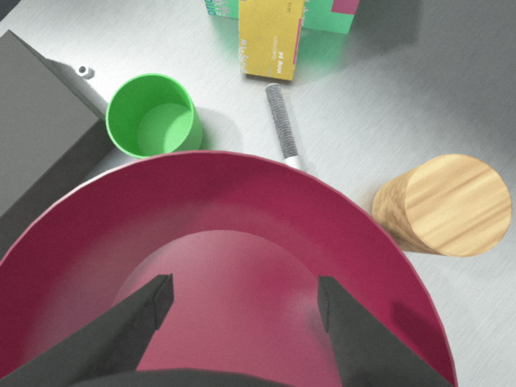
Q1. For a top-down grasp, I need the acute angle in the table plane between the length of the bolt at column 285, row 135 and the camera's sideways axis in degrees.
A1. 76°

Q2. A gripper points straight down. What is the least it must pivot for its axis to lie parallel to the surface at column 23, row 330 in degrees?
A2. 27°

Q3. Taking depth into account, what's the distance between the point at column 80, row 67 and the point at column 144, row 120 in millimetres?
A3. 71 mm

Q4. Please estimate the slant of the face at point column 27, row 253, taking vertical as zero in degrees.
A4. 8°

